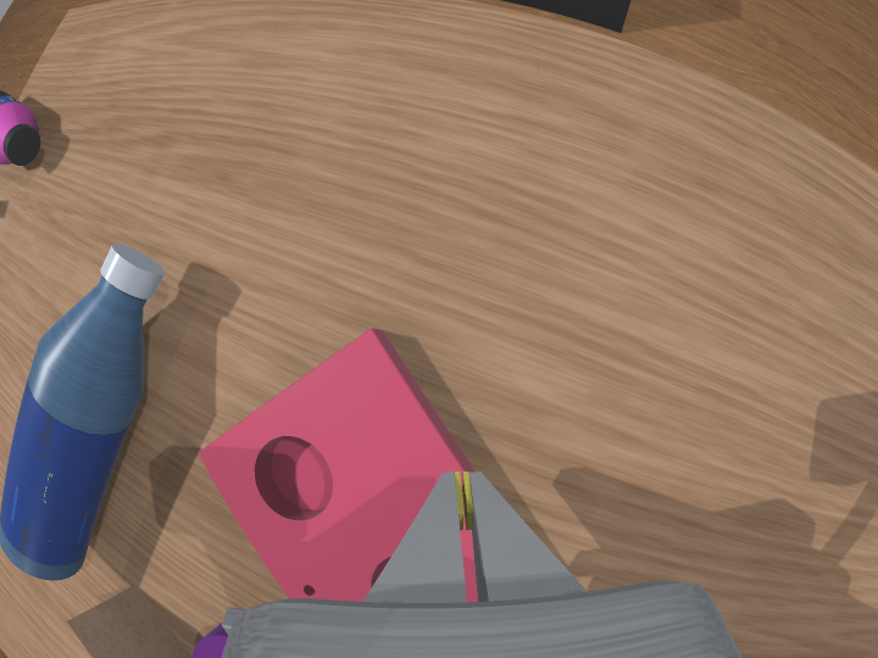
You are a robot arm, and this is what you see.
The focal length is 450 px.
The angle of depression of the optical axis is 81°.
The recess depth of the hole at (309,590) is 0.2 inches.
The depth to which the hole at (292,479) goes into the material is 0.6 inches.
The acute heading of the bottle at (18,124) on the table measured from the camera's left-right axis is 31°.
